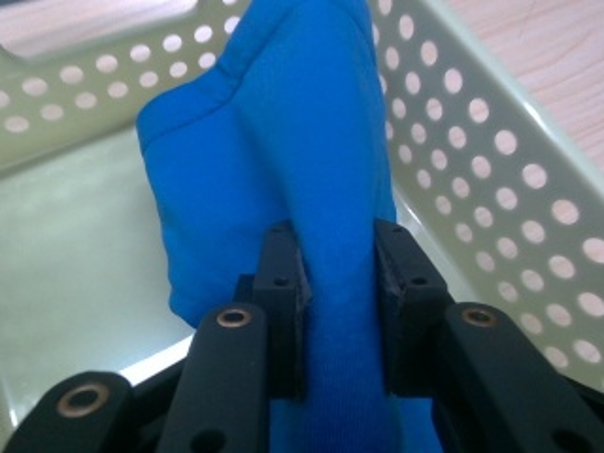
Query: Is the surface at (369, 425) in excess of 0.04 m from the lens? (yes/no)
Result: yes
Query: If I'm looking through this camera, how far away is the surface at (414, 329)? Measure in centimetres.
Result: around 7.7 cm
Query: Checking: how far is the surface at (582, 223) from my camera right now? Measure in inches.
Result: around 5.2 in
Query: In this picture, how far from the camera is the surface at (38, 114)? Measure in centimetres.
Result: around 17.4 cm
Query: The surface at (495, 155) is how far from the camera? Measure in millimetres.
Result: around 150 mm
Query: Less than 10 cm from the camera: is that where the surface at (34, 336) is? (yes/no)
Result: no
